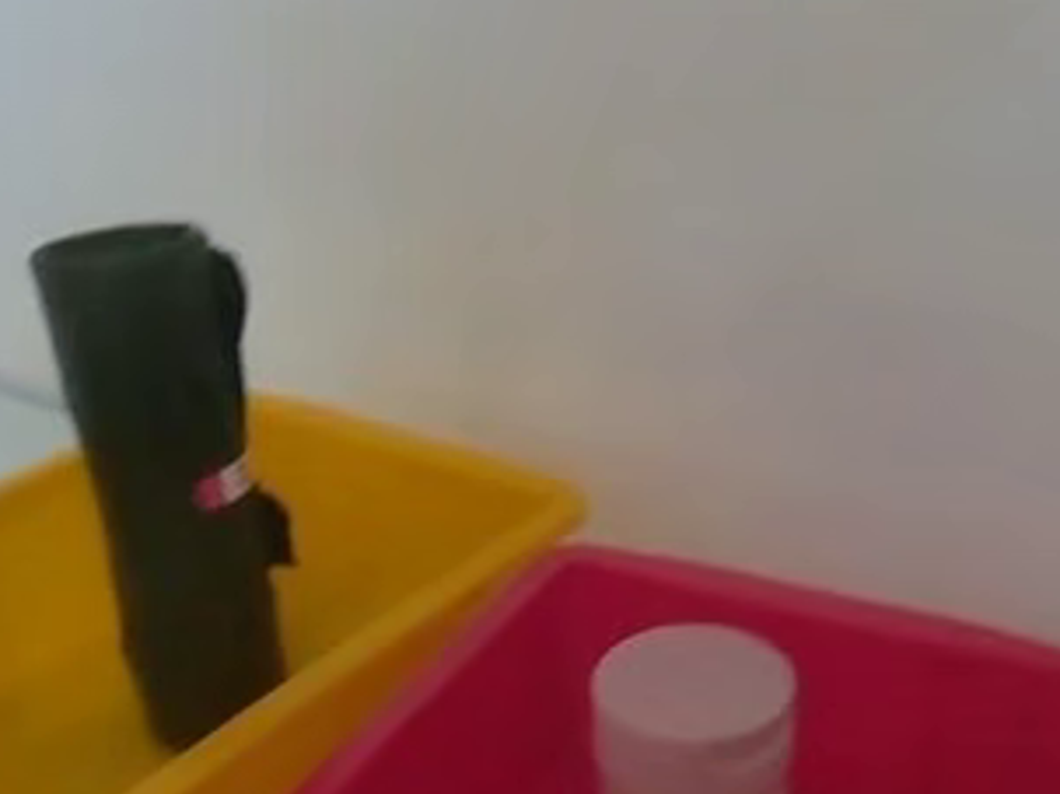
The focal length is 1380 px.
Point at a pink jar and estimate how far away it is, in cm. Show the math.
Location: (690, 701)
Opposite edges: (604, 778), (785, 790)
Apparent span = √((785 − 604)² + (790 − 778)²) = 181 px
Real span ≈ 4.4 cm
Depth = focal length × real span / apparent span = 1380 × 4.4 / 181 = 33.5 cm
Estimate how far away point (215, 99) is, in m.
0.53
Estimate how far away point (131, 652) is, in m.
0.42
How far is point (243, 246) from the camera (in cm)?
56.2
